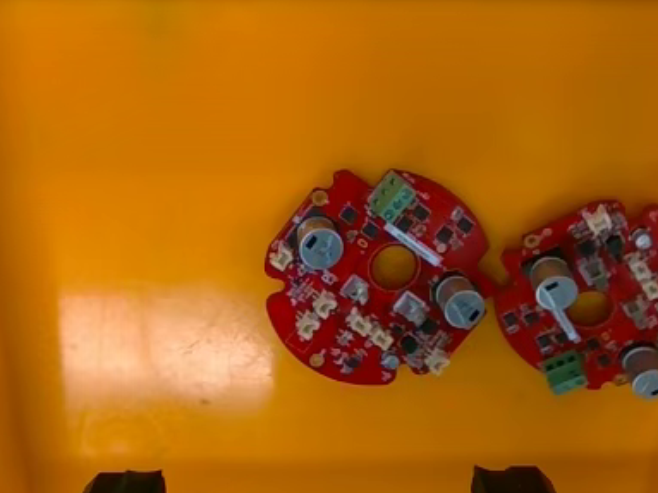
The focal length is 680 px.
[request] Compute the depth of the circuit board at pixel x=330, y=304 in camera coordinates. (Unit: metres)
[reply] Maybe 0.269 metres.
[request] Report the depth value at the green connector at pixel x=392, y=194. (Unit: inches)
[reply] Approximately 10.1 inches.
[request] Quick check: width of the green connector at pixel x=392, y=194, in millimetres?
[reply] Approximately 18 millimetres.
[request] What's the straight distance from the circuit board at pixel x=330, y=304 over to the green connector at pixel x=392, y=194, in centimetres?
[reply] It comes to 5.1 centimetres.
